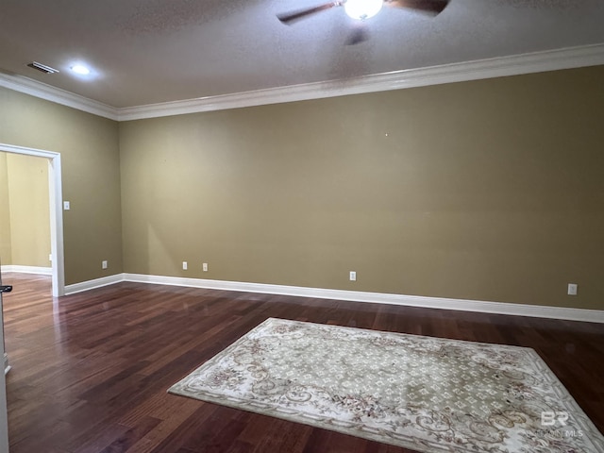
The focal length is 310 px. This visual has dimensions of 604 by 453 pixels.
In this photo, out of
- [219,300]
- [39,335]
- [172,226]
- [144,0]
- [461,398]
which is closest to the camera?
[461,398]

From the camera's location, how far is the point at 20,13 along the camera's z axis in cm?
266

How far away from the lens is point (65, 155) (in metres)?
4.64

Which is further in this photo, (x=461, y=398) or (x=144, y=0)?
(x=144, y=0)

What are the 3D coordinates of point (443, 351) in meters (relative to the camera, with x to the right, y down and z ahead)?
(1.25, 1.11, 2.75)

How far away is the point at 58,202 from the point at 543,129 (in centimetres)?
642

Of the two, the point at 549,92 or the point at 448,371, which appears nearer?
the point at 448,371

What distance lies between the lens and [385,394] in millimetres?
2113

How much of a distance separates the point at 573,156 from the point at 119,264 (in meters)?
6.75

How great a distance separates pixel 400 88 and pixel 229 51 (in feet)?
7.12

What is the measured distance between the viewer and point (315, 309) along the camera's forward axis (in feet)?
13.1

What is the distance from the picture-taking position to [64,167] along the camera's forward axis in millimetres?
4637

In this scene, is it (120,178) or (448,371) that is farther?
(120,178)

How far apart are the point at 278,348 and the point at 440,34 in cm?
338

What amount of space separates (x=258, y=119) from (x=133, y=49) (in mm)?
1806

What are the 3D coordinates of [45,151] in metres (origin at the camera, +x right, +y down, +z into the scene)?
(-3.60, -1.05, 4.37)

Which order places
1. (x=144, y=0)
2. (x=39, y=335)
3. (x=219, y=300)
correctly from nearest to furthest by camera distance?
(x=144, y=0)
(x=39, y=335)
(x=219, y=300)

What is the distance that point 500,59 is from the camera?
359cm

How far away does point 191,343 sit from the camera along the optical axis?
2.93 metres

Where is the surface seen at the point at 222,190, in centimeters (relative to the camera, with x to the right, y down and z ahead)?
(-126, -57, 491)

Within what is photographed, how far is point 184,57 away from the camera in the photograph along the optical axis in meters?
3.46

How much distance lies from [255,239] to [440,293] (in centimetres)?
269

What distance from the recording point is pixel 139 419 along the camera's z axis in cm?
188
